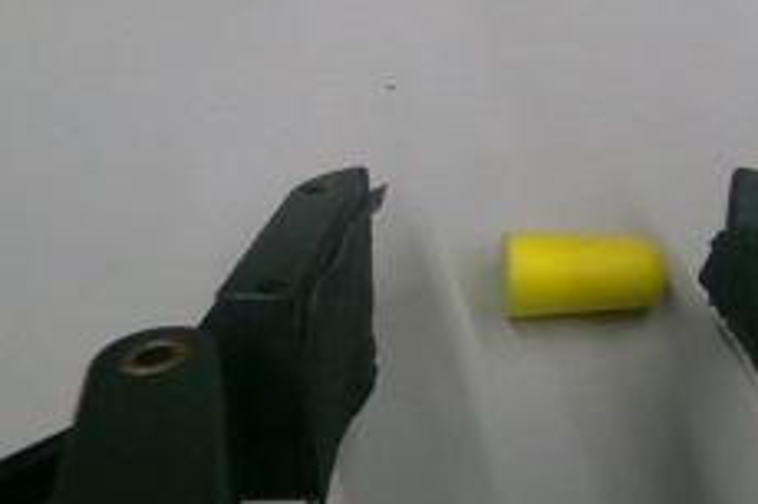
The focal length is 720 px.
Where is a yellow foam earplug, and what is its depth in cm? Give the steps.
Position in the image: (571, 275)
Edges: (502, 273), (664, 273)
Size in the image = 664 - 502 = 162 px
Actual size: about 2.3 cm
Distance from the camera = focal length * actual size / size in the image = 720 * 2.3 / 162 = 10.2 cm
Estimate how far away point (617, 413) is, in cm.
10.1
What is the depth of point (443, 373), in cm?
10.4
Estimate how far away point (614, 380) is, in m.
0.104
